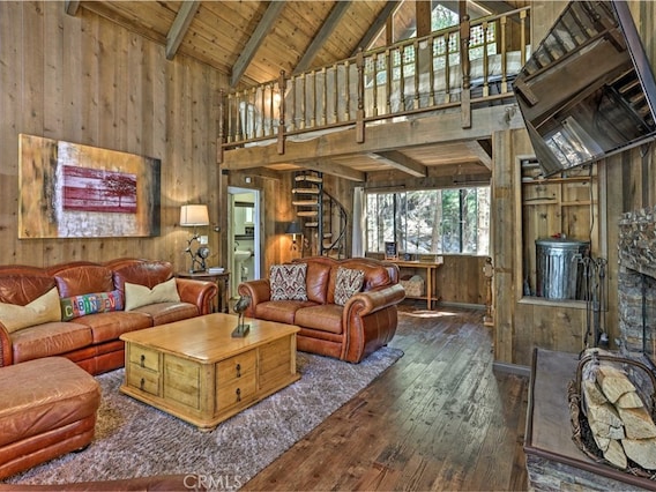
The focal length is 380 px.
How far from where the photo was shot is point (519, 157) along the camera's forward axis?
11.6 feet

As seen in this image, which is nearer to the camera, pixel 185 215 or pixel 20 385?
pixel 20 385

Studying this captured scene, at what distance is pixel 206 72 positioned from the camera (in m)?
5.51

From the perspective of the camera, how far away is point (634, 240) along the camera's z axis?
2.37 m

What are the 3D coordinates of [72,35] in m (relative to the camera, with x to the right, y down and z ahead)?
(-2.73, -2.25, 3.99)

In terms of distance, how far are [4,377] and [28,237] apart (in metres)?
2.09

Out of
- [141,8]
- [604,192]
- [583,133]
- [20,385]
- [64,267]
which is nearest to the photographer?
[20,385]

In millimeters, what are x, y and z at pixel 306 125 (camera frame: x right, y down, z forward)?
(-276, -1521, 4829)

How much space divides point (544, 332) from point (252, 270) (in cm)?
515

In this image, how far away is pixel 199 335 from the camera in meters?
2.90

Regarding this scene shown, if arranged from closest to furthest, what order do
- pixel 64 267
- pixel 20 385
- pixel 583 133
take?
pixel 20 385 → pixel 583 133 → pixel 64 267

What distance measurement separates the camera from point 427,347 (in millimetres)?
4298

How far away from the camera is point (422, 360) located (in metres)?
3.82

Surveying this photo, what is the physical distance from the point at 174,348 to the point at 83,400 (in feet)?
2.02

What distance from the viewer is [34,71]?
370 centimetres

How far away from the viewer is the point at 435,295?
688 cm

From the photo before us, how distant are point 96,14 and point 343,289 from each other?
13.5 ft

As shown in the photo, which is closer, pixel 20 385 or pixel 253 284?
pixel 20 385

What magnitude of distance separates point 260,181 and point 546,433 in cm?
558

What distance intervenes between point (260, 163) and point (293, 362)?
3015 mm

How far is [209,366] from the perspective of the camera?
242 centimetres

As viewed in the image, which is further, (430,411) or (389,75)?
(389,75)

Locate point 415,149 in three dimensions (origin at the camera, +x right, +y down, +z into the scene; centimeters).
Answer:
(106, -118, 473)
